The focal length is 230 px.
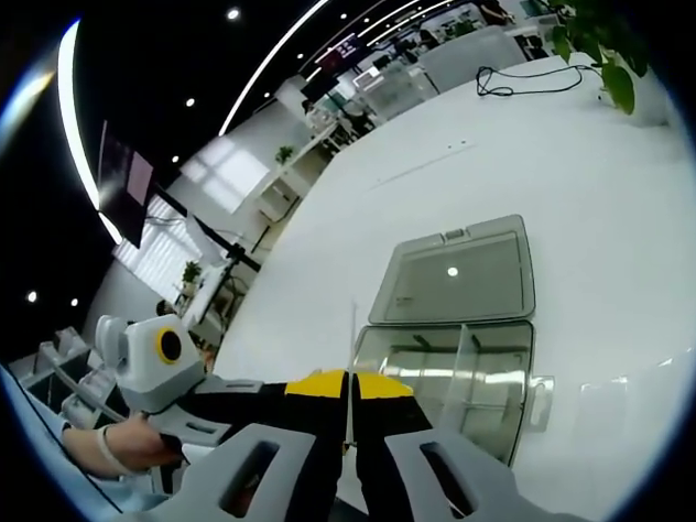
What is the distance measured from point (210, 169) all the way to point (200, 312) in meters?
4.962

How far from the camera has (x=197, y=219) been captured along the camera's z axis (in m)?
0.773

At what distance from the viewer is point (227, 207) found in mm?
4515

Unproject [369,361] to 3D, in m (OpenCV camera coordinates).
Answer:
(0.022, 0.106, 0.227)

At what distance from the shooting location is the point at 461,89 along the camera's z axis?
0.644 meters

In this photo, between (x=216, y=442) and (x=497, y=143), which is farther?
(x=497, y=143)

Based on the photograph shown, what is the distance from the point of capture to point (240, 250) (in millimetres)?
973

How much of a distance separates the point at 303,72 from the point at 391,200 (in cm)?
599.5

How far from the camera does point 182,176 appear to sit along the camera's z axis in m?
3.942

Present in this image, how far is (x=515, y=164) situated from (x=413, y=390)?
348 millimetres

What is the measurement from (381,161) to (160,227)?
501.7 centimetres

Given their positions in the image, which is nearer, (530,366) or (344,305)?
(530,366)

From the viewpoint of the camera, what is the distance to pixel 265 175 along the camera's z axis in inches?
199.51

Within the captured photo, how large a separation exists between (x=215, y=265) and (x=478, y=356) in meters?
1.086

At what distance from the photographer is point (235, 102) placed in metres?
3.901

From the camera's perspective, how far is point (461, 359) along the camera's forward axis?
5.94 inches

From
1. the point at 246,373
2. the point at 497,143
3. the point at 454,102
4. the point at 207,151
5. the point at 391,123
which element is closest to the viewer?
the point at 497,143

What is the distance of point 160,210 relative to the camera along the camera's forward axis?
3656 millimetres

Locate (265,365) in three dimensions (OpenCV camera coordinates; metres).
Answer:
(-0.163, 0.204, 0.407)

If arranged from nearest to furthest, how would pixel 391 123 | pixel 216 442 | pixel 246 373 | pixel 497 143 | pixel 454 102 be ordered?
pixel 216 442 → pixel 497 143 → pixel 246 373 → pixel 454 102 → pixel 391 123

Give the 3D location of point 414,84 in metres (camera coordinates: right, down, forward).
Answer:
(0.555, -1.498, 1.490)

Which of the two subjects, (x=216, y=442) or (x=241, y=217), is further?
(x=241, y=217)

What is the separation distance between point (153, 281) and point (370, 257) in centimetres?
504.6
